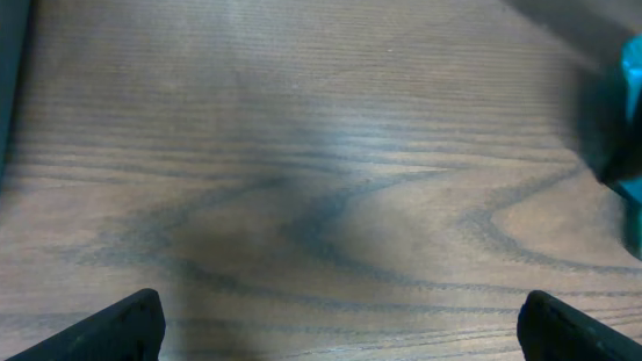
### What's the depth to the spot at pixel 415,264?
~8.7 inches

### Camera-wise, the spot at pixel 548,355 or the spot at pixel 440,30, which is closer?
the spot at pixel 548,355

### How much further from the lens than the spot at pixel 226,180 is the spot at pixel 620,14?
~3.8 inches

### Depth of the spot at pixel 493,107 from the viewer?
~10.5 inches

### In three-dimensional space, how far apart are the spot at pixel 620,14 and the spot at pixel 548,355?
~14.8 inches

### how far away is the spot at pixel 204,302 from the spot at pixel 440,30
~10.0 inches

